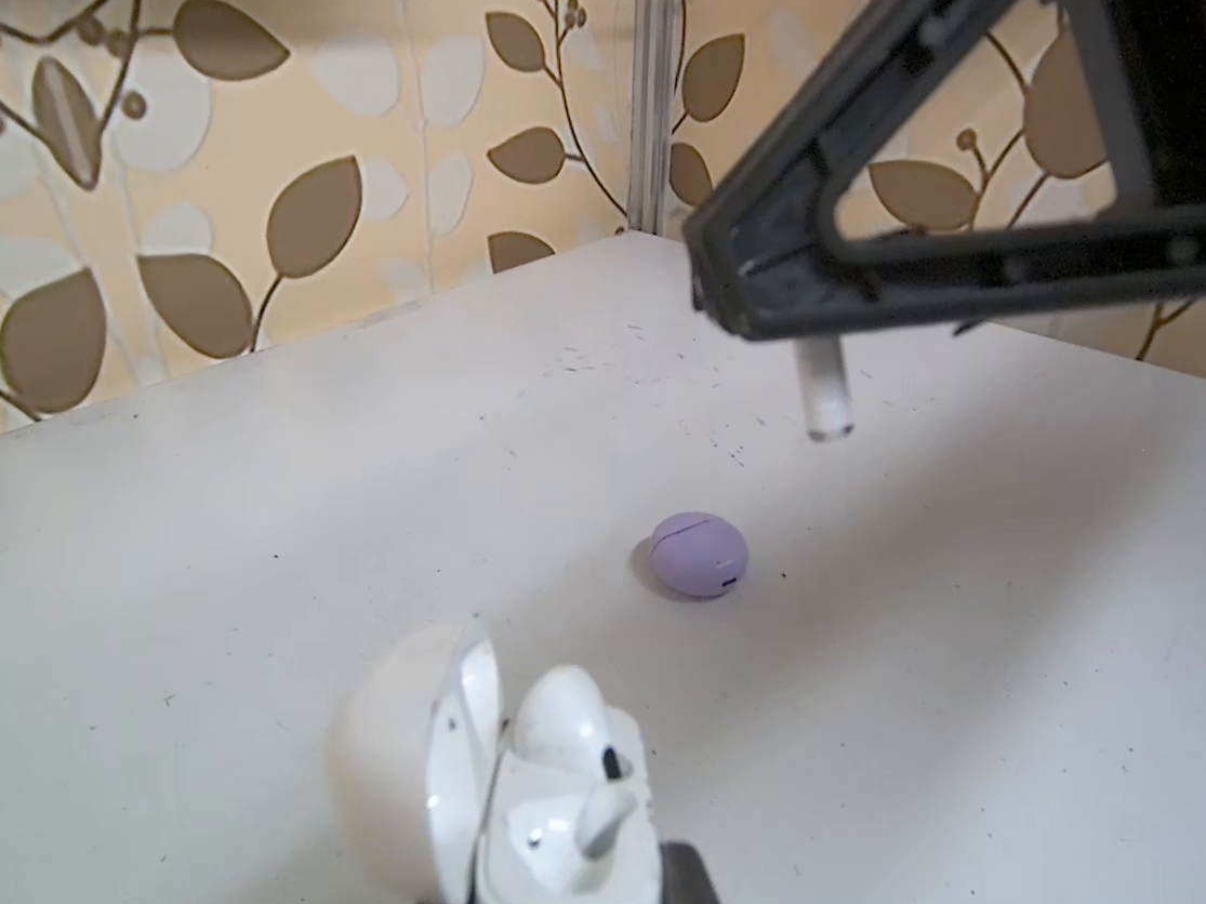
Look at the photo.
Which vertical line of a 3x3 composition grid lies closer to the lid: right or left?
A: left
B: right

A

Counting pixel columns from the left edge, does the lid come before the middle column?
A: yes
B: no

A

